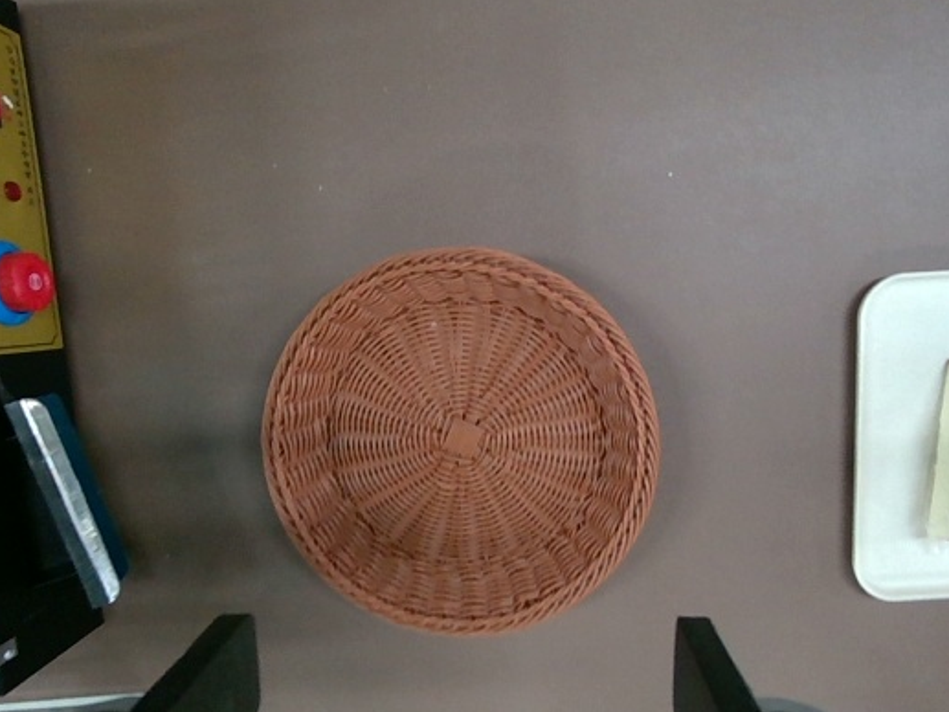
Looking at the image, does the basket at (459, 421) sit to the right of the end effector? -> no
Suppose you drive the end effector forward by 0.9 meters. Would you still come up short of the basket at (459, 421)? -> no
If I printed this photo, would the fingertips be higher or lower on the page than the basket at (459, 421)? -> lower
